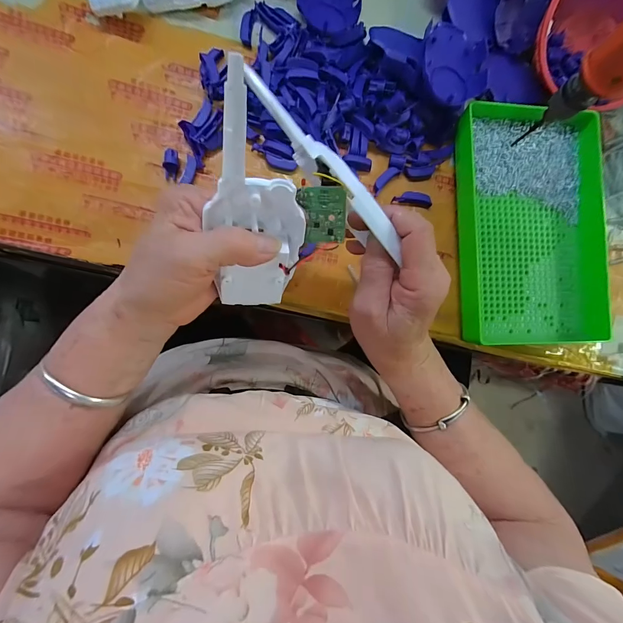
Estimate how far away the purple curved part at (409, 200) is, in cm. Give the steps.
Edges: (392, 198), (432, 205)
Real size ≈ 4.3 cm
Apparent size = √((432 - 392)² + (205 - 198)²) = 41 px
Focal length ≈ 330 px
Depth = focal length × real size / apparent size = 330 × 4.3 / 41 = 34.6 cm
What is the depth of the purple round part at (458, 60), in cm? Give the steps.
Edges: (451, 24), (451, 108)
Real size ≈ 8.3 cm
Apparent size = 108 - 24 = 84 px
Depth = focal length × real size / apparent size = 330 × 8.3 / 84 = 32.6 cm
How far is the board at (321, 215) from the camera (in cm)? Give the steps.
Edges: (321, 185), (321, 243)
Real size ≈ 4.1 cm
Apparent size = 243 - 185 = 58 px
Depth = focal length × real size / apparent size = 330 × 4.1 / 58 = 23.3 cm
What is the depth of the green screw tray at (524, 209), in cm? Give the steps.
Edges: (527, 105), (536, 344)
Real size ≈ 25.3 cm
Apparent size = √((536 - 527)² + (344 - 105)²) = 239 px
Depth = focal length × real size / apparent size = 330 × 25.3 / 239 = 34.9 cm
